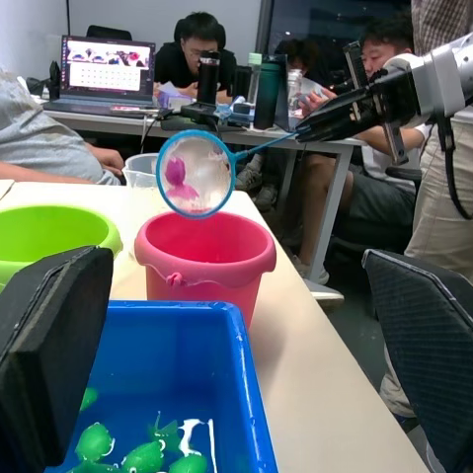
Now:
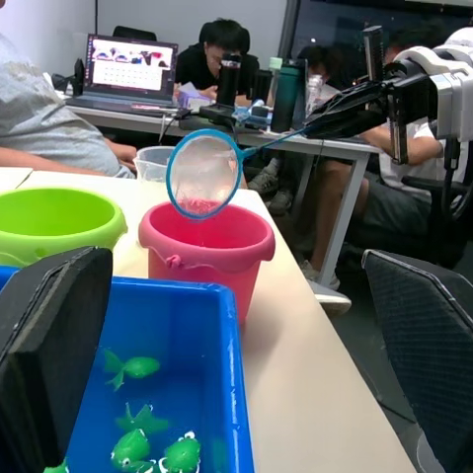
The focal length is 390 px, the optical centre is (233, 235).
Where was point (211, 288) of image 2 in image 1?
[217, 307]
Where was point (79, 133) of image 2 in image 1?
[59, 140]
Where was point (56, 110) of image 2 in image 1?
[34, 116]
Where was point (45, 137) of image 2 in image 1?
[25, 145]
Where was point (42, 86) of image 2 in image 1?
[18, 92]
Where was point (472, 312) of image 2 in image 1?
on the gripper
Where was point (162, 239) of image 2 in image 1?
[161, 256]
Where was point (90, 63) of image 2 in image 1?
[66, 66]
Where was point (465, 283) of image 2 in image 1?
on the gripper
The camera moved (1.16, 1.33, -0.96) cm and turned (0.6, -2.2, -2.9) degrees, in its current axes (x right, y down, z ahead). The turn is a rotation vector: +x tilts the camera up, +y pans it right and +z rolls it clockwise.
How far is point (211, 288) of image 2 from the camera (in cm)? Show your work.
Match in image 1: (217, 307)
Lens distortion: small
With the camera's turn undone = (217, 307) rotated by (-0.6, 2.2, 2.9) degrees = (228, 311)
Shift in y = 311 − 288 = 23 px
Pixels from centre = 311 − 235 = 76 px
Depth = (focal length × move down − pixels from centre × move ahead) ÷ shift = (390 × 1.33 − 76 × (-0.96)) ÷ 23 = (518.7 − (-72.96)) ÷ 23 = 591.66 ÷ 23 = 25.7 cm
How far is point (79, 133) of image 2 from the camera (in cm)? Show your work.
Match in image 1: (59, 140)
Lens distortion: small
With the camera's turn undone = (59, 140) rotated by (-0.6, 2.2, 2.9) degrees = (82, 138)
Shift in y = 138 − 133 = 5 px, too small to triangulate
Depth by eye ≈ 102.1 cm
